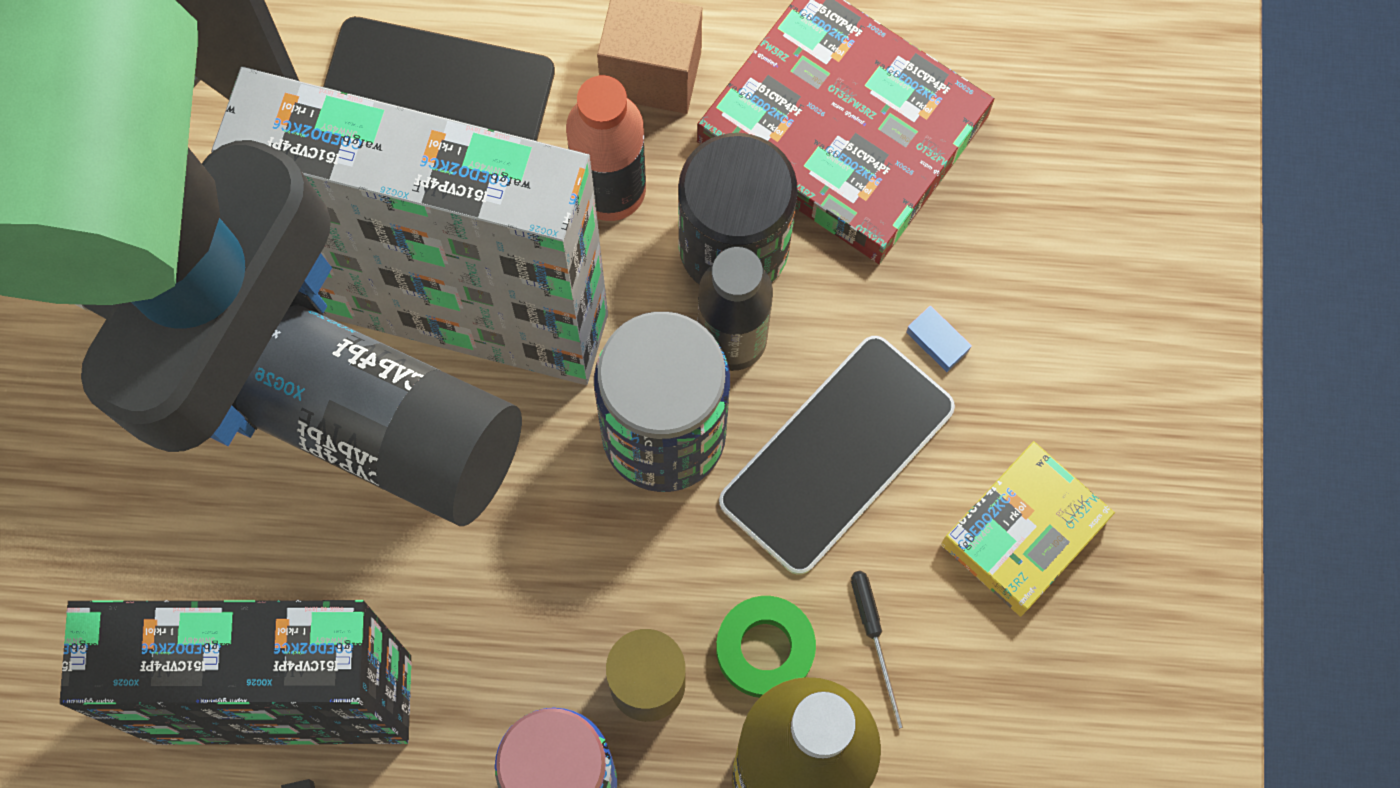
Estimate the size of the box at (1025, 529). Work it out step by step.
Real size ≈ 9.0 cm
Edge pixels: (980, 579), (1073, 476)
Apparent size = √((1073 - 980)² + (579 - 476)²) = 139 px
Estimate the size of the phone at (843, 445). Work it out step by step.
Real size ≈ 15.6 cm
Edge pixels: (756, 541), (916, 366)
Apparent size = √((916 - 756)² + (541 - 366)²) = 237 px
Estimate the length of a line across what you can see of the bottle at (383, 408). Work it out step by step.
Real size ≈ 5.9 cm
Edge pixels: (352, 474), (409, 356)
Apparent size = √((409 - 352)² + (474 - 356)²) = 131 px
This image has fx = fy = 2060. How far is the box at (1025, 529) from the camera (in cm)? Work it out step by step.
Depth = focal length · real size / apparent size = 2060 · 9.0 / 139 = 133.4 cm
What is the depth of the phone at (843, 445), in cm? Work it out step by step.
Depth = focal length · real size / apparent size = 2060 · 15.6 / 237 = 135.6 cm
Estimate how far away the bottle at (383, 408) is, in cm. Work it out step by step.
Depth = focal length · real size / apparent size = 2060 · 5.9 / 131 = 92.8 cm
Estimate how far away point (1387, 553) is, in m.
1.992
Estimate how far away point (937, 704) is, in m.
1.297
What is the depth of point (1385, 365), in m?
2.043
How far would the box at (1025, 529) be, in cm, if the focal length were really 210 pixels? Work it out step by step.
Depth = focal length · real size / apparent size = 210 · 9.0 / 139 = 13.6 cm
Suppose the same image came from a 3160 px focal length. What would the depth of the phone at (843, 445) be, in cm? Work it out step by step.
Depth = focal length · real size / apparent size = 3160 · 15.6 / 237 = 208.0 cm
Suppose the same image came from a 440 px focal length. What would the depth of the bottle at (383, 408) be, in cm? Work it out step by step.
Depth = focal length · real size / apparent size = 440 · 5.9 / 131 = 19.8 cm
